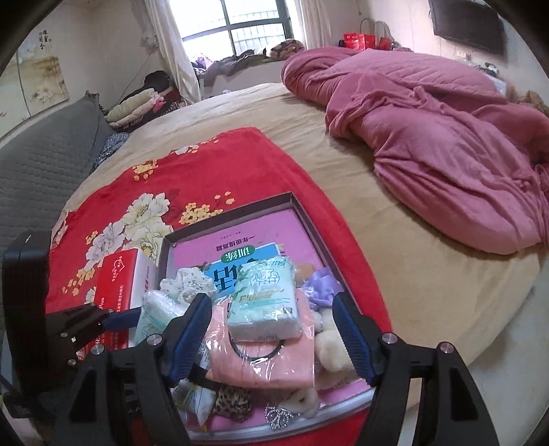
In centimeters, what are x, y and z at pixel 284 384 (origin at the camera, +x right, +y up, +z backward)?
(0.7, -11.2, -11.8)

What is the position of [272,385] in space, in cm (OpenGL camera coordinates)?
(-0.1, -11.5, -12.0)

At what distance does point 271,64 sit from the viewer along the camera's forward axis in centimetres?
228.4

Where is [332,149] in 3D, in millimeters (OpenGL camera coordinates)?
(145, 186, -504)

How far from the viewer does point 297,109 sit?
2.606 feet

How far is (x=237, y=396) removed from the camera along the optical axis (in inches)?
5.40

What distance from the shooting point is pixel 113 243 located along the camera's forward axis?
0.395 metres

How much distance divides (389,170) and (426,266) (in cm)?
17.4

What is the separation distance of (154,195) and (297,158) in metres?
0.371

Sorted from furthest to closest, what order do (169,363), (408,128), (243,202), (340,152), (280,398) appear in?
1. (340,152)
2. (243,202)
3. (408,128)
4. (280,398)
5. (169,363)

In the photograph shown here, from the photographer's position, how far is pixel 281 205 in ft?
1.132

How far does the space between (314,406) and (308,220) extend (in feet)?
0.746

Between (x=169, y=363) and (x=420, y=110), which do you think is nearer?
(x=169, y=363)

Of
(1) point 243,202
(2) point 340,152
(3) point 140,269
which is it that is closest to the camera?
(3) point 140,269

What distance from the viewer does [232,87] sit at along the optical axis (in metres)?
2.366

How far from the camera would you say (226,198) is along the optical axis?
1.353 feet

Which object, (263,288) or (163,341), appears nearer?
(163,341)

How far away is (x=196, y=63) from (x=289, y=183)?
3022 millimetres

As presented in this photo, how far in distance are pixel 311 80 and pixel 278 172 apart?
0.565m

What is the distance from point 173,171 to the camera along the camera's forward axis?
0.553 meters

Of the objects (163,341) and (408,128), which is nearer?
(163,341)

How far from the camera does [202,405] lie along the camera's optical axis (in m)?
0.134

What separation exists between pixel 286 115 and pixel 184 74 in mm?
1958
